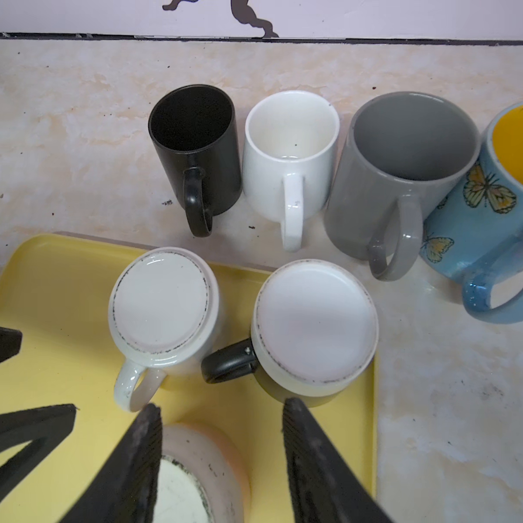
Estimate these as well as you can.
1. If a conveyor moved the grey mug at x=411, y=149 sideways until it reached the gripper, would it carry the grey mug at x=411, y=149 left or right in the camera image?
Left
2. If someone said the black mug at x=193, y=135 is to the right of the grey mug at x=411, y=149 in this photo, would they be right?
No
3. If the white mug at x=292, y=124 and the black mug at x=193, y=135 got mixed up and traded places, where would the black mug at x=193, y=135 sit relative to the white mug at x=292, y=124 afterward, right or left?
Right
